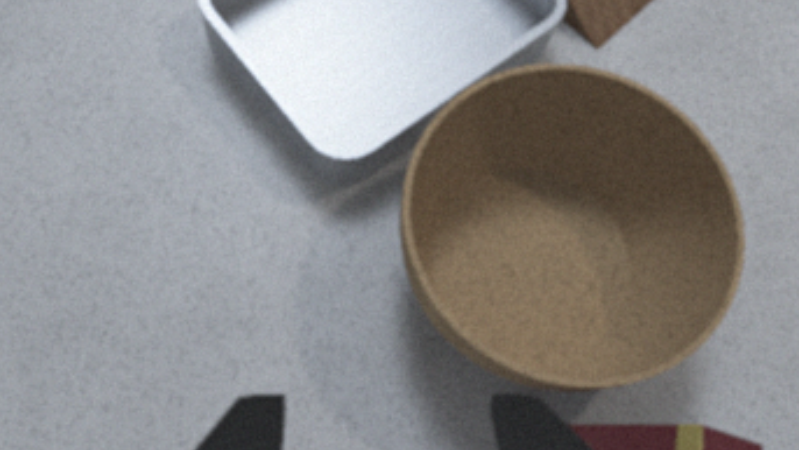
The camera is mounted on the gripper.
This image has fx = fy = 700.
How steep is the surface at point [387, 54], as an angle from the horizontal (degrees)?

0 deg.

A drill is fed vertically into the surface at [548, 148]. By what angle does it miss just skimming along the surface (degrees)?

31 deg.

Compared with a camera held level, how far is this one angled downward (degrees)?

68 deg.

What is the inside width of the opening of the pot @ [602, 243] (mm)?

115 mm.

